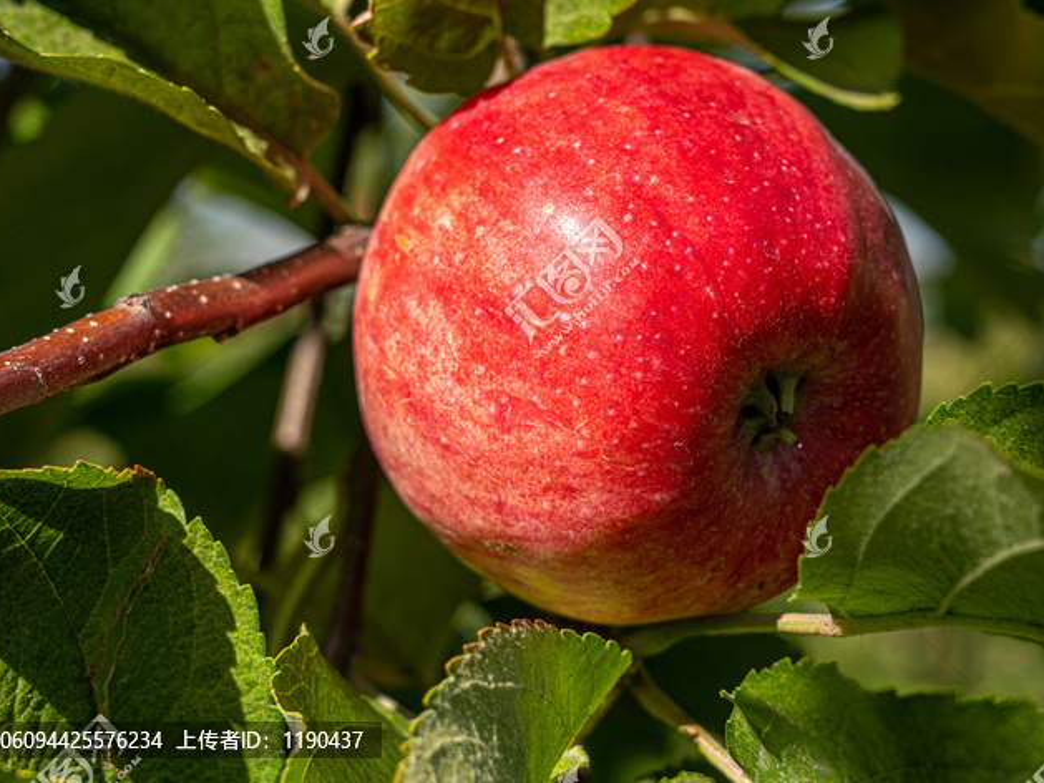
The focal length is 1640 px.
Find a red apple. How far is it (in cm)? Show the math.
Pixel: (633, 330)
Endpoints: (538, 604), (727, 67)
Size in pixels = √((727 - 538)² + (604 - 67)²) = 569 px
Physical size ≈ 7.6 cm
Depth = focal length × physical size / size in pixels = 1640 × 7.6 / 569 = 21.9 cm
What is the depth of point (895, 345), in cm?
23.0
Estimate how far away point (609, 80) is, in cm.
23.2
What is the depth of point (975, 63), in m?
0.307
